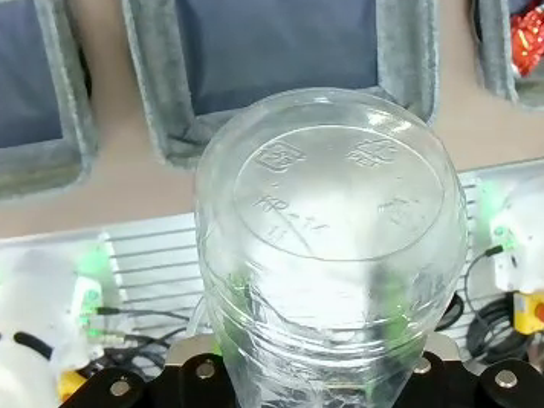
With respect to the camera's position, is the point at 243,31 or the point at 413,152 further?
the point at 243,31

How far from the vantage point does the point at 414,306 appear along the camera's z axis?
9.7 cm

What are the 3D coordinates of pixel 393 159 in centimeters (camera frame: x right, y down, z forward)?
(2.3, -0.8, 10.2)

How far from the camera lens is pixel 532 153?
2.175 ft

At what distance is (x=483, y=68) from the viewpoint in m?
0.574

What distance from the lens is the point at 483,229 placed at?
0.878m

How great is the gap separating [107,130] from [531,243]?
0.632 meters

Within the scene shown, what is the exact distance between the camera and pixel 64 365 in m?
0.771

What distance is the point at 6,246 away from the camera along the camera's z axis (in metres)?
0.803

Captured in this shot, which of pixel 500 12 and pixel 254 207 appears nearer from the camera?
pixel 254 207

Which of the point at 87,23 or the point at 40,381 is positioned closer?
the point at 87,23

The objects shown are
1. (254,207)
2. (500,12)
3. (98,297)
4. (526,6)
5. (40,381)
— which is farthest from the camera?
(98,297)

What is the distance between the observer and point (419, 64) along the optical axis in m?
0.538

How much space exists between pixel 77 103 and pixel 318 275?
45.4 centimetres

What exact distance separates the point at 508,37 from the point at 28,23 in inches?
19.40

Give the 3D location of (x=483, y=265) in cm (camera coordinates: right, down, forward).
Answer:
(36.4, 11.0, 90.7)

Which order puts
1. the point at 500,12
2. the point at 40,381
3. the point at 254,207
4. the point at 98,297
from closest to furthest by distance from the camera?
the point at 254,207
the point at 500,12
the point at 40,381
the point at 98,297

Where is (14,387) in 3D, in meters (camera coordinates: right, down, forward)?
(-0.309, 0.226, 0.596)

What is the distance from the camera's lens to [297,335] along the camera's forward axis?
3.81 inches

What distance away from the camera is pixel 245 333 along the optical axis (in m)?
0.101

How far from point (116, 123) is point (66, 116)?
0.056 meters

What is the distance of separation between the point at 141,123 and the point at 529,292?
70.0 centimetres

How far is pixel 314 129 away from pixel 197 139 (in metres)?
0.496
